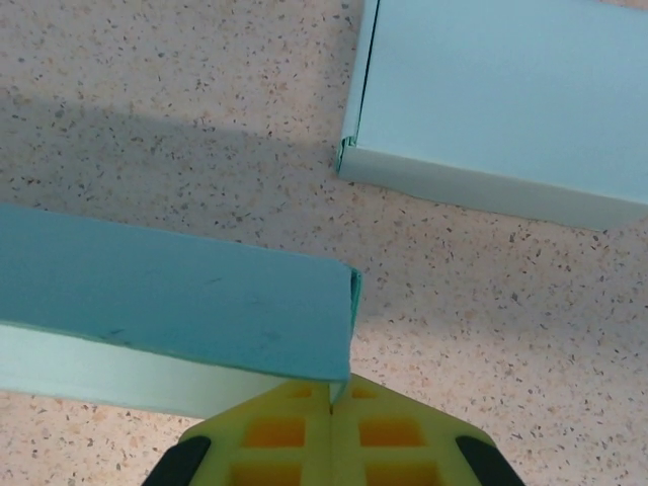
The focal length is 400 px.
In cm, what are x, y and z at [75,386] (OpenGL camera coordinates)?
(-7.1, -4.0, -11.1)

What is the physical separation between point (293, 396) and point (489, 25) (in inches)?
7.64

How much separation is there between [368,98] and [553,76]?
0.294 ft

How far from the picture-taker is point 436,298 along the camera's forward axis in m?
0.20

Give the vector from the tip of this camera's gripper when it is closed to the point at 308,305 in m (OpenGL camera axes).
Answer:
(-0.005, 0.021, -0.002)

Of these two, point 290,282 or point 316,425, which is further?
point 290,282

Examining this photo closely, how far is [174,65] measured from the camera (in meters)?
0.22

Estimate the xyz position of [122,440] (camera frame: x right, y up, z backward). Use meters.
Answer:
(-0.094, -0.090, -0.182)

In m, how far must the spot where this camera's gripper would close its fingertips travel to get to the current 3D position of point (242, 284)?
0.03

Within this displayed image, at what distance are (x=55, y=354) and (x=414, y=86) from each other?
17.0 centimetres

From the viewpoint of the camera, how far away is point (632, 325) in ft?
0.68

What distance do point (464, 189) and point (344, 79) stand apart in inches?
3.66

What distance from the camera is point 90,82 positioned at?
0.21 m

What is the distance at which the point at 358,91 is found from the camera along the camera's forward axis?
0.18 m

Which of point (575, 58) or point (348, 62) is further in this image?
point (348, 62)

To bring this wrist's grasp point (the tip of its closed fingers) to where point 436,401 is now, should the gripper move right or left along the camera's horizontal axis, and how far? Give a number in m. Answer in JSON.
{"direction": "right", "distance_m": 0.053}

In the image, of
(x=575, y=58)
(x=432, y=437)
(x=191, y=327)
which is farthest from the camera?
(x=575, y=58)

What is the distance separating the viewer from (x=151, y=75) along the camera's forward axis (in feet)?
0.71

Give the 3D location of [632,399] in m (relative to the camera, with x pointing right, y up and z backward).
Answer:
(0.157, -0.078, -0.200)

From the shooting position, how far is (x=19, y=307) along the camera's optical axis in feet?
0.28

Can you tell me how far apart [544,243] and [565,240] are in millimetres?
12

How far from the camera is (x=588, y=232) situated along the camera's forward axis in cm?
21.6

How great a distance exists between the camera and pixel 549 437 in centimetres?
19.4

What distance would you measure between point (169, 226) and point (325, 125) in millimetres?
99

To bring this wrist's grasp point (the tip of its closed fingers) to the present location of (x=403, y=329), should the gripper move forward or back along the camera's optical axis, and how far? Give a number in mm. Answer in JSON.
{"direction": "forward", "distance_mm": 107}

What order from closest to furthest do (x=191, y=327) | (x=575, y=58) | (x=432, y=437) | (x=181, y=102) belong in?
(x=432, y=437), (x=191, y=327), (x=575, y=58), (x=181, y=102)

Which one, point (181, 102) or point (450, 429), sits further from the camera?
point (181, 102)
